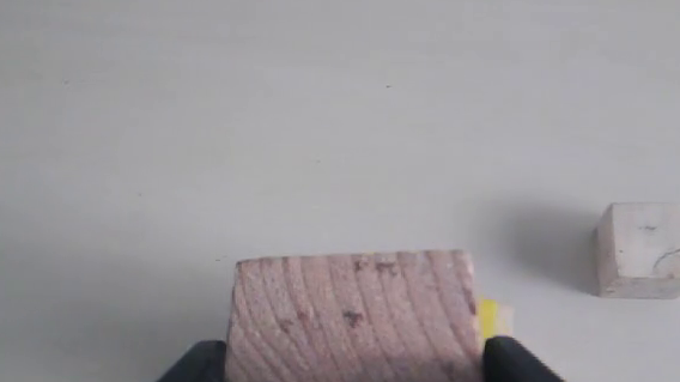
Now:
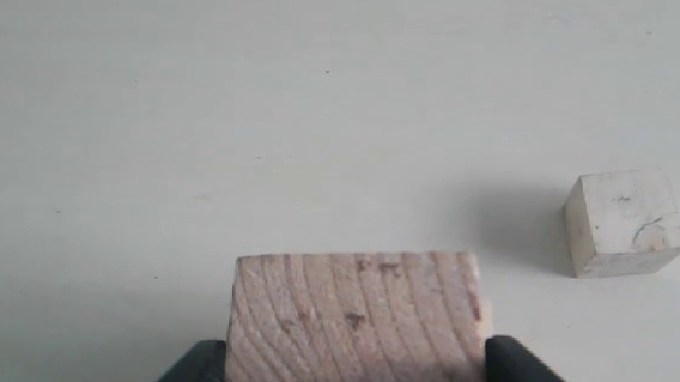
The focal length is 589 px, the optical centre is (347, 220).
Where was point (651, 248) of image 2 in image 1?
[671, 275]
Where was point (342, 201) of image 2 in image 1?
[389, 208]
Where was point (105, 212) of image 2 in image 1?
[177, 200]
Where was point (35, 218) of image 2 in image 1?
[116, 201]
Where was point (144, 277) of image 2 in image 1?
[206, 261]
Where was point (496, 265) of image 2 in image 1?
[525, 279]
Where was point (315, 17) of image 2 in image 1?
[377, 37]
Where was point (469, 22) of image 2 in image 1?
[521, 51]
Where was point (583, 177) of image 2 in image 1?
[614, 205]
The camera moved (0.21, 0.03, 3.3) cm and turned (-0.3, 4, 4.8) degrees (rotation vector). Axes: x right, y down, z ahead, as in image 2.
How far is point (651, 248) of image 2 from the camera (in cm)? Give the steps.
Match in image 1: (671, 275)
Lens distortion: small
Corrected for the turn = (671, 275) rotated by (0.3, -4, -4.8) degrees = (622, 245)
Parallax in x = 622 - 651 = -29 px
Pixels from centre = 622 - 347 = 275 px
Depth = (focal length × move right - pixels from centre × move ahead) / parallax = (589 × 0.21 - 275 × 3.3) / (-29) = (123.69 - 907.5) / (-29) = -783.81 / (-29) = 27.0 cm
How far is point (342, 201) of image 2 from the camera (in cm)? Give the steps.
Match in image 1: (389, 208)
Lens distortion: small
Corrected for the turn = (389, 208) rotated by (0.3, -4, -4.8) degrees = (347, 203)
Parallax in x = 347 - 342 = 5 px, too small to triangulate
Estimated depth ≈ 33.5 cm
